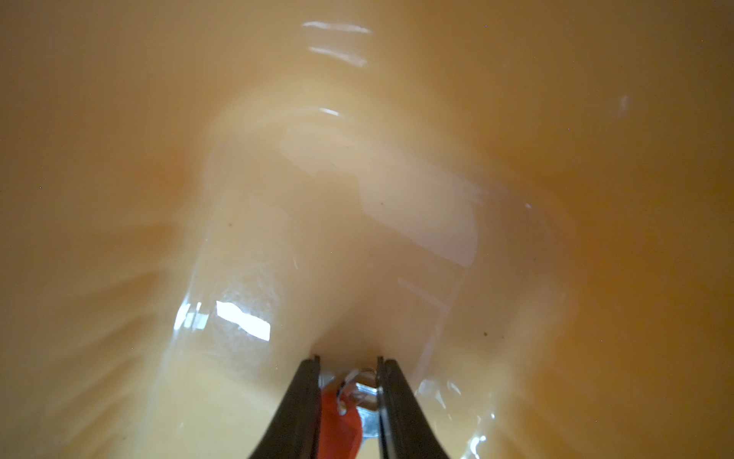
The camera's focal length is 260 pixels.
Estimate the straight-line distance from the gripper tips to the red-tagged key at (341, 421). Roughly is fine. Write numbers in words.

sixteen millimetres

